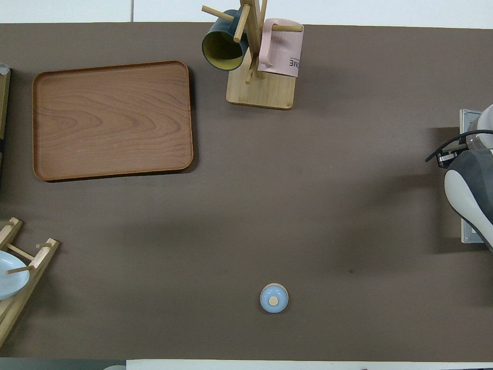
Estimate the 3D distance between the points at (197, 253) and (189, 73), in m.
0.434
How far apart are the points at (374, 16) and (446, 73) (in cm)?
22.5
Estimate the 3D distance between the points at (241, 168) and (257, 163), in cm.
4.1
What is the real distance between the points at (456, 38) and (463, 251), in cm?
51.9
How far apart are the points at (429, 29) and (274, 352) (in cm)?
85.5
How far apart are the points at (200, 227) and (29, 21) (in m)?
0.667
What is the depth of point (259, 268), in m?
0.839
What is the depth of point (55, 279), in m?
0.830
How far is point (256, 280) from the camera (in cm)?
83.8
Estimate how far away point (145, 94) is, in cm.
86.5
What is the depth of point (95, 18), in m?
0.887
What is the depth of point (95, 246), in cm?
83.8
